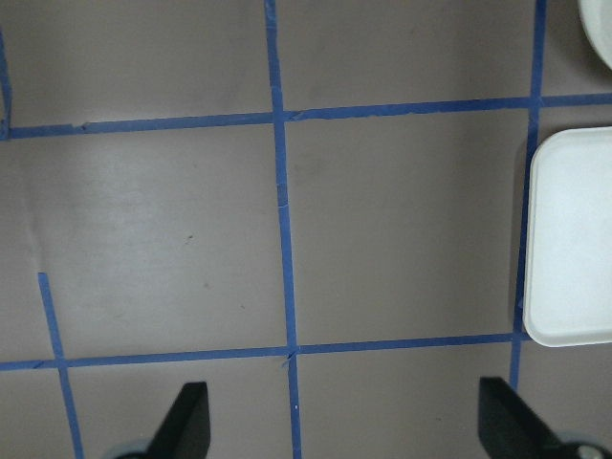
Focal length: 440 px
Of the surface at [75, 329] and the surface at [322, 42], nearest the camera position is the surface at [322, 42].
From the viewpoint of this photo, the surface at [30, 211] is 42.9 centimeters away.
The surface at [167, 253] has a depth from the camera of 44.2 centimeters.
